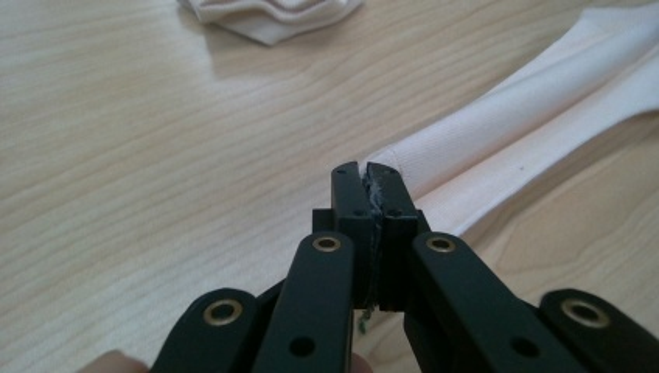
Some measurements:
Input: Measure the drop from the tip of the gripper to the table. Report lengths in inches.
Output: 0.8 inches
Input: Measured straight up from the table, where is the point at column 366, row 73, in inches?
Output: 0.0 inches
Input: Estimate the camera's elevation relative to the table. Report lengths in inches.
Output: 4.8 inches
